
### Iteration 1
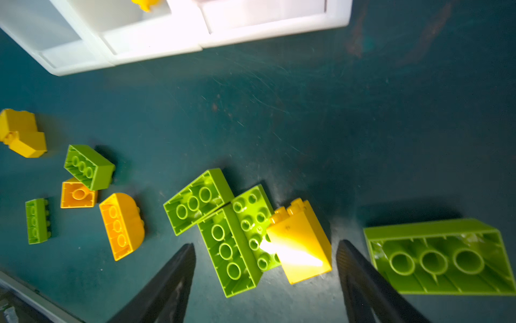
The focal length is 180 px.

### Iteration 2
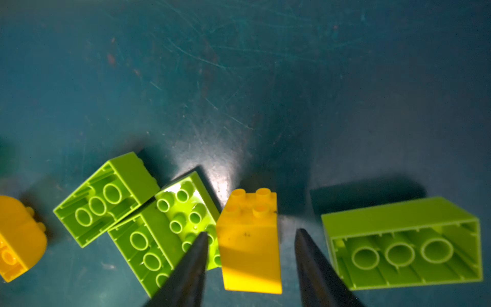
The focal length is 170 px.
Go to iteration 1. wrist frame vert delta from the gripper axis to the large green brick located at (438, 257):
down 1.7 cm
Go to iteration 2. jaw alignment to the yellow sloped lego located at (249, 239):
right 0.3 cm, then up 1.4 cm
